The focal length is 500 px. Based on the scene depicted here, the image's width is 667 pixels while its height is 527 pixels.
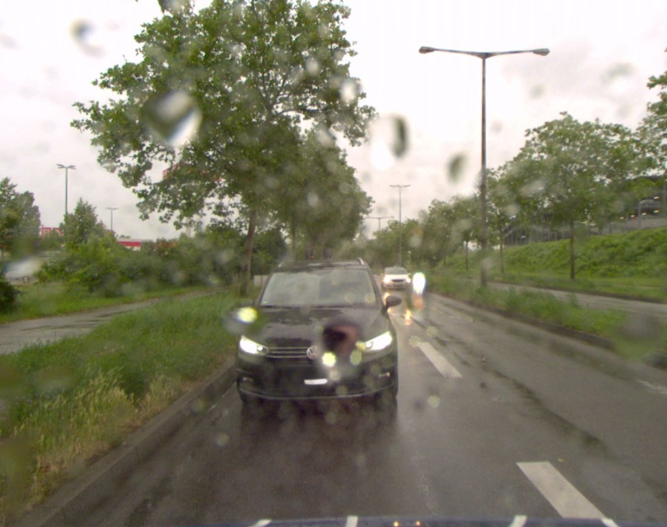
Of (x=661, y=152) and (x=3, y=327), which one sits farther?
(x=661, y=152)

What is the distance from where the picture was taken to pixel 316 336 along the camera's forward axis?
17.5 ft

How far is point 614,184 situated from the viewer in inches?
1274

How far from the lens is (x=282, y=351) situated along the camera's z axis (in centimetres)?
506

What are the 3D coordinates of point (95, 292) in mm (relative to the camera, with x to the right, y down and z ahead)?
(-10317, 1277, 22111)

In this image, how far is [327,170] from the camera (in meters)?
30.0

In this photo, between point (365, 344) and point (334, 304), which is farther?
point (334, 304)

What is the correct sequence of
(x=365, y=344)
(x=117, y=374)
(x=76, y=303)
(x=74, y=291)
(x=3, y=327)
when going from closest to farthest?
(x=365, y=344) → (x=117, y=374) → (x=3, y=327) → (x=76, y=303) → (x=74, y=291)

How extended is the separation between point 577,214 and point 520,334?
19062 mm

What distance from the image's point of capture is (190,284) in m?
33.1

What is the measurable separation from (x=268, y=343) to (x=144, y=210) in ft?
46.9

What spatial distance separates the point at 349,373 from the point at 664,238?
5293 cm

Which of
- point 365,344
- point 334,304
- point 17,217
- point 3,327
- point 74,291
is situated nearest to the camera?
point 365,344

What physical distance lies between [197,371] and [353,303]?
2354 mm

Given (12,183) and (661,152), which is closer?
(661,152)

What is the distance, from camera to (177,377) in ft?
22.1

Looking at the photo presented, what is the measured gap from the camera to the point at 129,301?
22.0m

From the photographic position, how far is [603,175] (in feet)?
101

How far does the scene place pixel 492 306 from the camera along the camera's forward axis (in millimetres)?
15496

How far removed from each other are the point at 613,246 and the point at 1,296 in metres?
59.8

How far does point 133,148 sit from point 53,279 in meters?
9.20

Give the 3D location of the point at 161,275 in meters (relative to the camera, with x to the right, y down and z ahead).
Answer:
(-9.98, 0.73, 29.66)

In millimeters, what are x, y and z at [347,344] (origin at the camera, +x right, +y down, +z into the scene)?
(157, 849, 5159)
